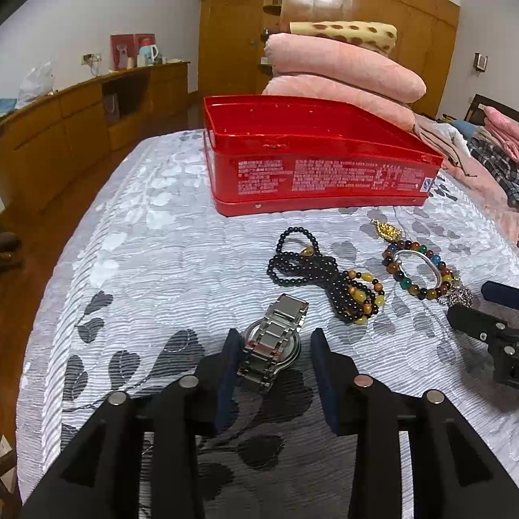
- What's the grasp width for the silver metal watch at (272, 339) (m)? Round it.
- 0.03 m
- How far does the silver metal watch at (272, 339) lie from the point of view of this shot?
A) 0.11 m B) 0.85 m C) 0.43 m D) 0.22 m
- A
